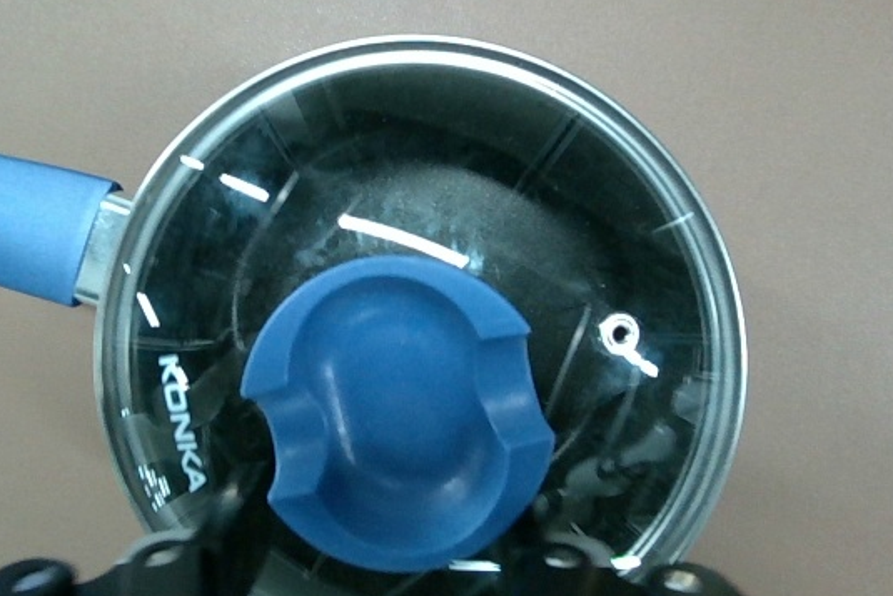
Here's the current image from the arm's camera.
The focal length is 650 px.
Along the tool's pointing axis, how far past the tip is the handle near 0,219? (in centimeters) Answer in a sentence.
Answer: The remaining forward travel before the fingers are even with the handle near 0,219 is 2 cm.
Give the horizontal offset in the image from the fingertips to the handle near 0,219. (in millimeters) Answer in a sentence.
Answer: The left-right offset of the handle near 0,219 with respect to the end effector is 107 mm left.
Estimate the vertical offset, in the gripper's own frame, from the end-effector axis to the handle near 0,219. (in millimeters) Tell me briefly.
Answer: It's 69 mm up.
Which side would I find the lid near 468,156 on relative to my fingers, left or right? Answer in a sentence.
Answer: With respect to the fingers, the lid near 468,156 is located on the right.
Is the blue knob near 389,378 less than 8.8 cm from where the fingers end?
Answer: yes
